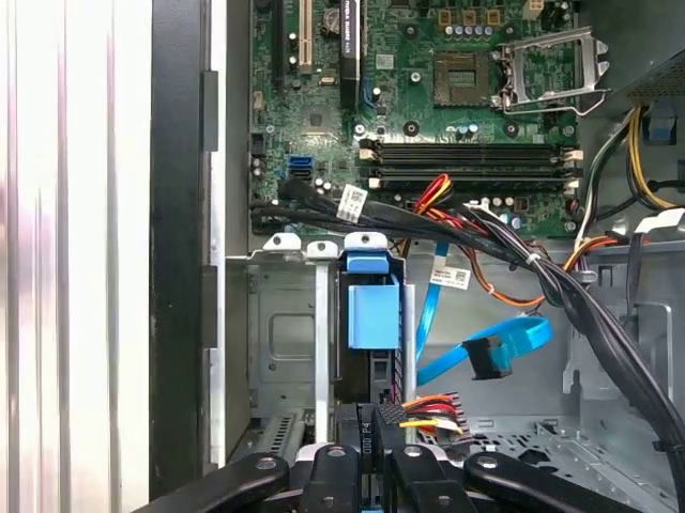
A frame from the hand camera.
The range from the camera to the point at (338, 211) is 24.5 cm.
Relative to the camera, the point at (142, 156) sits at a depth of 33.3 cm.
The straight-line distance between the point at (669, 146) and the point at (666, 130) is 1.3 cm.
